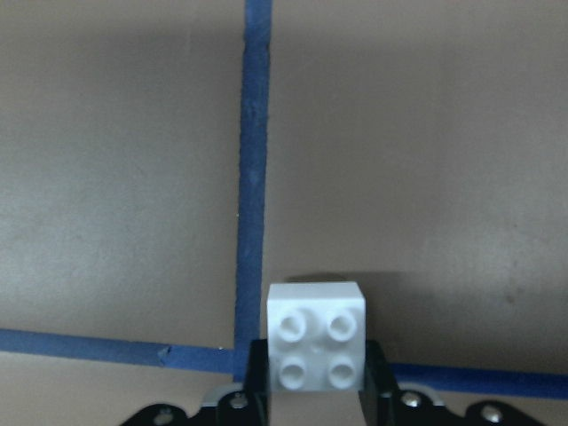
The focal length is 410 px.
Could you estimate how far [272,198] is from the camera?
0.526 ft

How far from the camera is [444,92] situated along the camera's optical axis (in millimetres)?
151

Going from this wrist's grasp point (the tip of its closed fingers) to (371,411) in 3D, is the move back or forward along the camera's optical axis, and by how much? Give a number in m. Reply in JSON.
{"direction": "back", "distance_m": 0.026}

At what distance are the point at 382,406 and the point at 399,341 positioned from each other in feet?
0.15

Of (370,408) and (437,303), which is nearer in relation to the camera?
(370,408)

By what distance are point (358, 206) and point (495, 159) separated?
53mm

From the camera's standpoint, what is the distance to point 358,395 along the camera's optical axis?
0.17 m

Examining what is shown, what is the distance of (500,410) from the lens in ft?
0.34

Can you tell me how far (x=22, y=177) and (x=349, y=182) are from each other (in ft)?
0.43

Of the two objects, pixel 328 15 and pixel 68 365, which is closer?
pixel 328 15

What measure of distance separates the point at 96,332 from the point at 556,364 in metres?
0.18

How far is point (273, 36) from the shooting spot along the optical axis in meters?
0.15

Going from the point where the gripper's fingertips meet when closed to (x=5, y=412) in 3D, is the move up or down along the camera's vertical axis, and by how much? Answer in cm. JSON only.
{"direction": "down", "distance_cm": 2.9}

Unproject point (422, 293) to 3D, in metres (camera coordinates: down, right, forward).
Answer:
(0.030, 0.052, 0.159)

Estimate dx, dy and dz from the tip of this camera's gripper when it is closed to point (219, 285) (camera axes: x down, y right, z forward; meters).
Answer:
(-0.029, -0.039, 0.005)

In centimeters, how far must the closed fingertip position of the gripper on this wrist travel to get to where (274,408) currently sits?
2.9

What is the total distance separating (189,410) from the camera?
0.17m

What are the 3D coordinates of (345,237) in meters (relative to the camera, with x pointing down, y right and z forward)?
(0.009, 0.023, 0.159)

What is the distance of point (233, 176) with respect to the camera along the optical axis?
0.528 feet

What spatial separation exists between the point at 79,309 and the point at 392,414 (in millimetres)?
131

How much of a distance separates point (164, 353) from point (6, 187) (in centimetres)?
9.5

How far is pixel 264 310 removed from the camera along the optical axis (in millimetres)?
165

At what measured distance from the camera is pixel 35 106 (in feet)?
0.54

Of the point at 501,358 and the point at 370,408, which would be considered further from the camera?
the point at 501,358

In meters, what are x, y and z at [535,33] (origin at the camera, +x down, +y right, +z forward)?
(-0.065, 0.089, 0.147)
